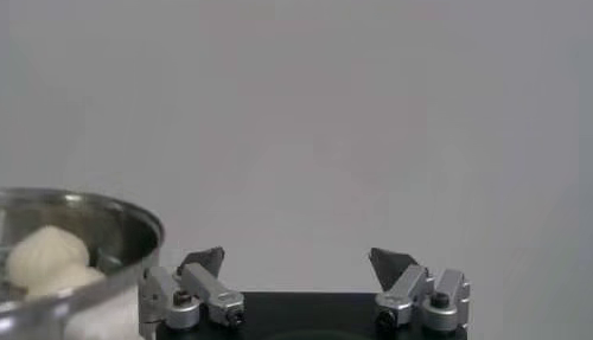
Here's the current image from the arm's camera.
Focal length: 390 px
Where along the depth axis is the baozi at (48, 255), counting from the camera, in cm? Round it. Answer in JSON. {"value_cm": 39}
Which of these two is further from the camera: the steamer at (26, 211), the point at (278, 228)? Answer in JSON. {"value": "point at (278, 228)"}
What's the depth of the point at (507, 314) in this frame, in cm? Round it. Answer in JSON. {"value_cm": 52}
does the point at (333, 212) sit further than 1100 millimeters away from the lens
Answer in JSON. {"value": false}
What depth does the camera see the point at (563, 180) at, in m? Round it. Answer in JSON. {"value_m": 0.48}
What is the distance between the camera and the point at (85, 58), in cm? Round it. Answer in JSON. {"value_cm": 65}
